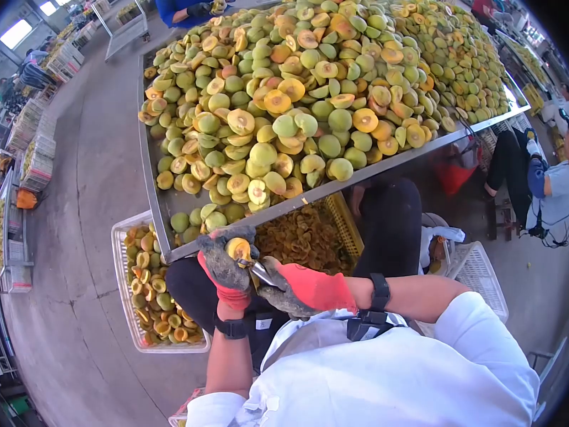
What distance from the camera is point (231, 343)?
304 millimetres

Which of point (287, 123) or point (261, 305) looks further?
point (287, 123)

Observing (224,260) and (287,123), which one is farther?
(287,123)

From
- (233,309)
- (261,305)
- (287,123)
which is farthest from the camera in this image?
(287,123)

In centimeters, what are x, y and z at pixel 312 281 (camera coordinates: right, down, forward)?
(4.0, 9.3, 28.8)

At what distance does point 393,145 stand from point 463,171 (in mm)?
667

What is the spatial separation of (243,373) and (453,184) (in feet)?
4.010

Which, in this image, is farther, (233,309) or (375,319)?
(233,309)

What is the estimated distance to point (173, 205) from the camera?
564 mm

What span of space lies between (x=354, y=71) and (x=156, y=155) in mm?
627

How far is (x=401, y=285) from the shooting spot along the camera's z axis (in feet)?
0.917

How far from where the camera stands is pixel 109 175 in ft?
3.289

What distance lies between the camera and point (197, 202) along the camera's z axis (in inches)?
22.03

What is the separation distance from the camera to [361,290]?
0.267 metres

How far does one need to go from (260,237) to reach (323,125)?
0.487m

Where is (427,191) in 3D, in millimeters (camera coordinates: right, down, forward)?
(824, -134, 1056)

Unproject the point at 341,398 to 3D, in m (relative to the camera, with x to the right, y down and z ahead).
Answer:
(0.068, 0.201, 0.170)

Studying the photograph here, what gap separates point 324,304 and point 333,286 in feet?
0.086

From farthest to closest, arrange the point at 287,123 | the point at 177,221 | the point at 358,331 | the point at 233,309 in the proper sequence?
the point at 177,221
the point at 287,123
the point at 233,309
the point at 358,331

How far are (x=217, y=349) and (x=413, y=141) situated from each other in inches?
25.35

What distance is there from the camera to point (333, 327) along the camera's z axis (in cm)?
33.3

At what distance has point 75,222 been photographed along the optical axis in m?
0.965

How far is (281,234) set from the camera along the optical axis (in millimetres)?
812
